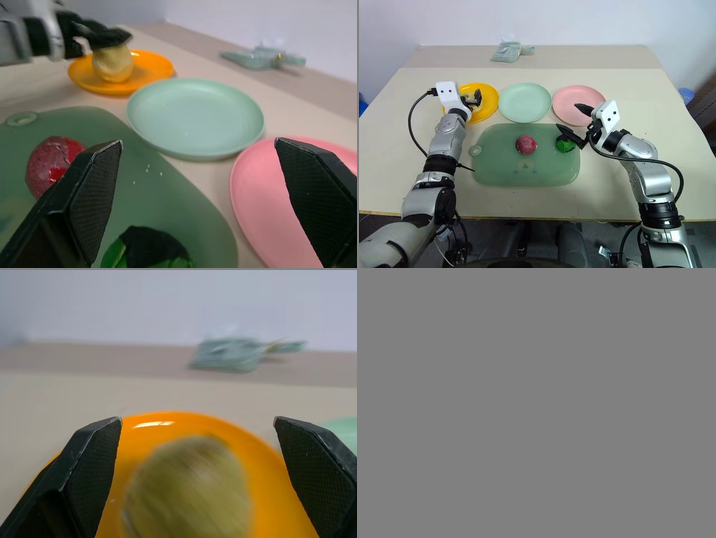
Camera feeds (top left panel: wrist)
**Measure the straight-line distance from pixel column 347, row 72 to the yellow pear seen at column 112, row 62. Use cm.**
Around 51.1 cm.

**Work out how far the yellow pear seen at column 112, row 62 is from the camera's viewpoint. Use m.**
It's 0.365 m away.

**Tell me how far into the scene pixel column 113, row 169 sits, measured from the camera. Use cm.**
About 8.8 cm.

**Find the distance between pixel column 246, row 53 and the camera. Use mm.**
I'd estimate 523 mm.

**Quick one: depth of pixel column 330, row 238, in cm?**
Maybe 6.6 cm.

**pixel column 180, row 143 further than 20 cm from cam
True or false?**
true

